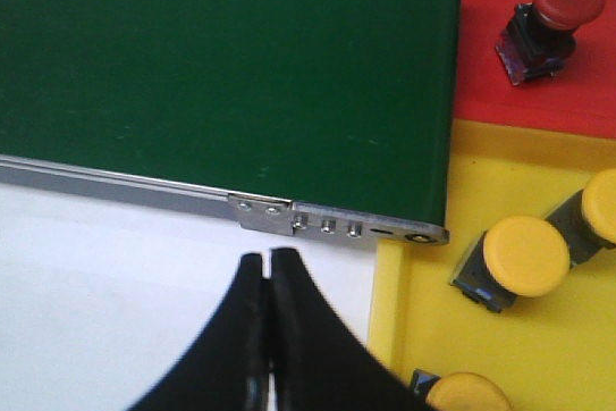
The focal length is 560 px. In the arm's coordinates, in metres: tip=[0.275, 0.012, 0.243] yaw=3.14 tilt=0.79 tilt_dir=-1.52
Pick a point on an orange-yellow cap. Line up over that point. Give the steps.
Orange-yellow cap: at (466, 396)
Spot straight below the gripper: (301, 364)
Error right in the image ~ 0.072 m
Error up in the image ~ -0.018 m
Image right, in the arm's axes = (cos(yaw), sin(yaw)) = (cos(3.14), sin(3.14)) = (-1.000, 0.002)
Image up, in the arm's axes = (-sin(yaw), cos(yaw)) = (-0.002, -1.000)
Move = error right * image right + error up * image up = 0.072 * (-1.000, 0.002) + (-0.018) * (-0.002, -1.000) = (-0.072, 0.018) m
New position = tip + move = (0.275, 0.012) + (-0.072, 0.018) = (0.203, 0.030) m
Length of the move = sqrt((-0.072)**2 + 0.018**2) = 0.074 m
Lined up to begin with (within 0.02 m)? 0.074 >= 0.02, so no
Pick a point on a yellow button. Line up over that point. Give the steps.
Yellow button: at (524, 249)
Spot straight below the gripper: (301, 364)
Error right in the image ~ 0.108 m
Error up in the image ~ 0.044 m
Image right, in the arm's axes = (cos(yaw), sin(yaw)) = (cos(3.14), sin(3.14)) = (-1.000, 0.002)
Image up, in the arm's axes = (-sin(yaw), cos(yaw)) = (-0.002, -1.000)
Move = error right * image right + error up * image up = 0.108 * (-1.000, 0.002) + 0.044 * (-0.002, -1.000) = (-0.108, -0.044) m
New position = tip + move = (0.275, 0.012) + (-0.108, -0.044) = (0.167, -0.032) m
Length of the move = sqrt((-0.108)**2 + (-0.044)**2) = 0.117 m
Lined up to begin with (within 0.02 m)? 0.117 >= 0.02, so no
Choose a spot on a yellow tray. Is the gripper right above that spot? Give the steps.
Yellow tray: at (557, 349)
Spot straight below the gripper: (301, 364)
Error right in the image ~ 0.143 m
Error up in the image ~ 0.005 m
Image right, in the arm's axes = (cos(yaw), sin(yaw)) = (cos(3.14), sin(3.14)) = (-1.000, 0.002)
Image up, in the arm's axes = (-sin(yaw), cos(yaw)) = (-0.002, -1.000)
Move = error right * image right + error up * image up = 0.143 * (-1.000, 0.002) + 0.005 * (-0.002, -1.000) = (-0.143, -0.005) m
New position = tip + move = (0.275, 0.012) + (-0.143, -0.005) = (0.132, 0.007) m
Length of the move = sqrt((-0.143)**2 + (-0.005)**2) = 0.143 m
Lined up (within 0.02 m)? 0.143 >= 0.02, so no
